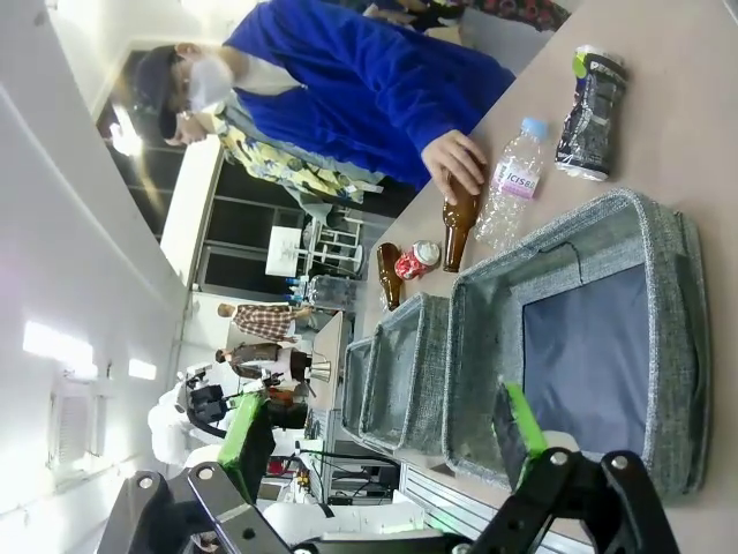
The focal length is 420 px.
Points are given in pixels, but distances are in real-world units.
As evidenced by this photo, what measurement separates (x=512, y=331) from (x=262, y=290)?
16.423ft

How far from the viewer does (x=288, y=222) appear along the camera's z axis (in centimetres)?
517.3

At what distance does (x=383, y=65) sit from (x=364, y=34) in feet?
0.264

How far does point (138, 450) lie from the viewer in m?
3.733

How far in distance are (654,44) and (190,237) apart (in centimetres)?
503.9

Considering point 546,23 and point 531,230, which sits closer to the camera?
point 531,230

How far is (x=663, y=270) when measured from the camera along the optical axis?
0.730ft

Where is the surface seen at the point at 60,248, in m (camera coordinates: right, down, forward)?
(-2.020, -0.243, 2.212)

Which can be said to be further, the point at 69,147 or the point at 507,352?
the point at 69,147

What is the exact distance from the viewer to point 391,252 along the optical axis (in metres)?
1.005

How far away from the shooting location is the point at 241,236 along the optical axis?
505.6 centimetres

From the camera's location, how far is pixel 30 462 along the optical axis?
5.749ft

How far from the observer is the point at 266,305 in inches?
205.62

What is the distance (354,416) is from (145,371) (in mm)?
3911

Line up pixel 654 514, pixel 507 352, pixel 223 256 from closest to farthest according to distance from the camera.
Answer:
pixel 654 514
pixel 507 352
pixel 223 256

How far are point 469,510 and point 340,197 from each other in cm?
117.1

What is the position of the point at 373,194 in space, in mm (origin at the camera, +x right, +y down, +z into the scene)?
(12, -343, 1548)

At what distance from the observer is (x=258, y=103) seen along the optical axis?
824mm

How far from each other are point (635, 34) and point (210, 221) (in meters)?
5.160

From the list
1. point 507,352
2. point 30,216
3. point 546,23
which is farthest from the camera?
point 30,216

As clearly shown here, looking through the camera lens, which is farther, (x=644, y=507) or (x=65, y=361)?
(x=65, y=361)

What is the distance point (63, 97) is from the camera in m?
1.843

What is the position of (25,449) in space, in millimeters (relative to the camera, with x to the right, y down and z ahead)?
(-2018, 959, 1723)
